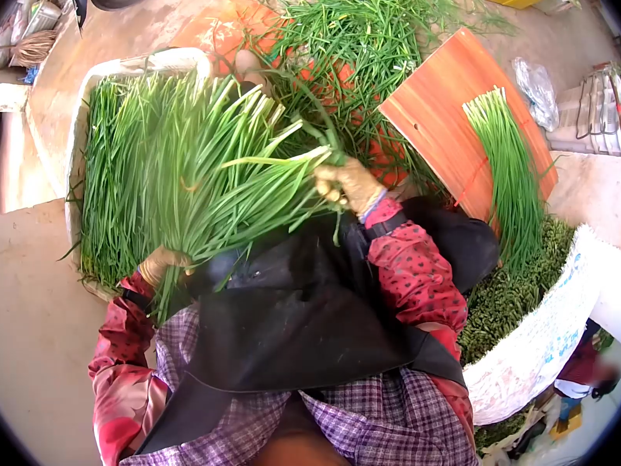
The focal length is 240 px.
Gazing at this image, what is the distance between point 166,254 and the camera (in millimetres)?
358

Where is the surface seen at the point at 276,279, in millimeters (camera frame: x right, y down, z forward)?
(-56, 76, 382)

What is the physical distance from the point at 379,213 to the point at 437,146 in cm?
24.2

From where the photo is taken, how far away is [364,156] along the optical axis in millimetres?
696

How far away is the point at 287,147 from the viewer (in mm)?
692

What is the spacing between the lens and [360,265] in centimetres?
46.3

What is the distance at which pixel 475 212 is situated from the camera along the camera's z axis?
18.72 inches

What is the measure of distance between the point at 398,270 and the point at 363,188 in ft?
0.44

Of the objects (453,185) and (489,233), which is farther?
(453,185)

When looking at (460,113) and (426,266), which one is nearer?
(426,266)

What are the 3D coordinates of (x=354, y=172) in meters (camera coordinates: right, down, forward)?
(0.066, -0.091, 0.346)

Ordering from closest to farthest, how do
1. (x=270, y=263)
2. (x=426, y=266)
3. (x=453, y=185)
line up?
(x=426, y=266) < (x=270, y=263) < (x=453, y=185)

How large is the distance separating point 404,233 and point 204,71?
1.494ft

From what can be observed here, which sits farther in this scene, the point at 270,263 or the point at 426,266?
the point at 270,263

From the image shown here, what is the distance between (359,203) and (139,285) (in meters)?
0.41

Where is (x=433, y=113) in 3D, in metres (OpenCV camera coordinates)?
(0.263, -0.249, 0.412)

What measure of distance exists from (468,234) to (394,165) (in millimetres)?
409

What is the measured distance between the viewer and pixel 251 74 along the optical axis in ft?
1.90

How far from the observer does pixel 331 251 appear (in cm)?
47.5

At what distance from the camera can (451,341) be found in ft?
0.85

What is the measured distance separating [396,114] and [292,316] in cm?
42.1

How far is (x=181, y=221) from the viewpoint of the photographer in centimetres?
35.7

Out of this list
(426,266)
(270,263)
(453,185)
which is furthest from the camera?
(453,185)
